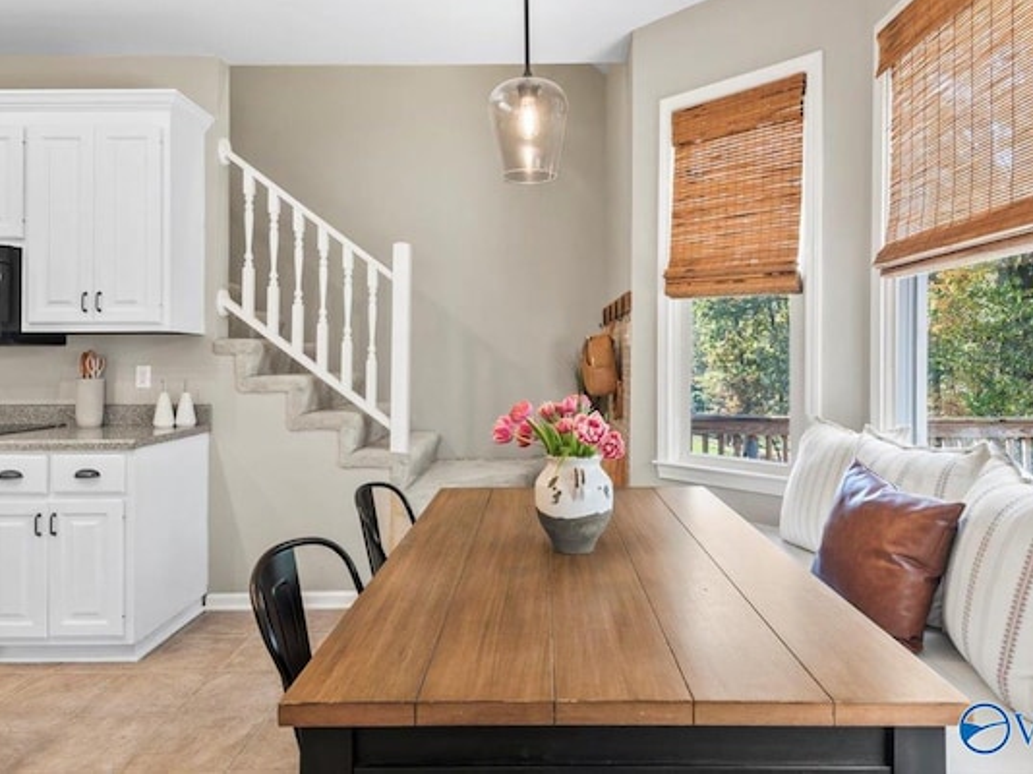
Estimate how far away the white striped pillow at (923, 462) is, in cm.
208.8
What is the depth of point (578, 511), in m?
1.747
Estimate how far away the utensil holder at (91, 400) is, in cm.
358.4
